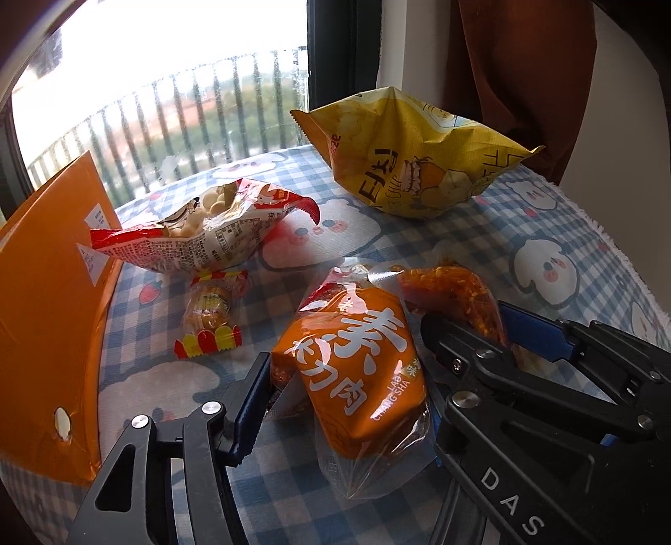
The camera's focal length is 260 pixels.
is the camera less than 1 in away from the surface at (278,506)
no

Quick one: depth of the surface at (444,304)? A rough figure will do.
10 cm

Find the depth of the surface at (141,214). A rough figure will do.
23 cm

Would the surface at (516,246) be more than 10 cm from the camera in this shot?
yes

